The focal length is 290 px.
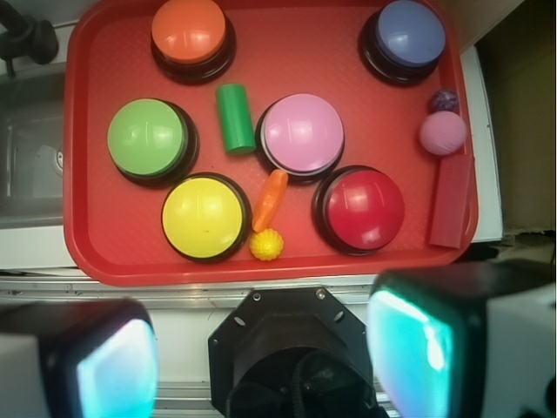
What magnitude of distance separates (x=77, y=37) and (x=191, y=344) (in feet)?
1.291

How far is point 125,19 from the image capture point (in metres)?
0.339

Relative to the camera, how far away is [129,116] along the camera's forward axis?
295 millimetres

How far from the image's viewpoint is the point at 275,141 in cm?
30.1

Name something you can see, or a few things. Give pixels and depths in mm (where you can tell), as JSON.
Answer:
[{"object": "pink ball", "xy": [441, 133]}, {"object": "pink button", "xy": [303, 133], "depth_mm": 299}]

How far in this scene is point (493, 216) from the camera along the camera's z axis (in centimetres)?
33.8

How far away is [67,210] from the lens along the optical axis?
1.031 ft

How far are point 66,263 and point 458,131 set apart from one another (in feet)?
1.550

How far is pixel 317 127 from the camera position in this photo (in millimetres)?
298

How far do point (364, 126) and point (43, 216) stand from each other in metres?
0.404

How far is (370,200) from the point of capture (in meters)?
0.287

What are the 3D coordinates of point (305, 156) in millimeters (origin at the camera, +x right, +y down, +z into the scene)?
(43, -59, 300)

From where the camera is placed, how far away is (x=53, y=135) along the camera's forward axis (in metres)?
0.342

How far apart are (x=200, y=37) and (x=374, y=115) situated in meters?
0.213

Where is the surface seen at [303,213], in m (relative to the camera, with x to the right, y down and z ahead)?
(0.044, 0.001, 0.326)
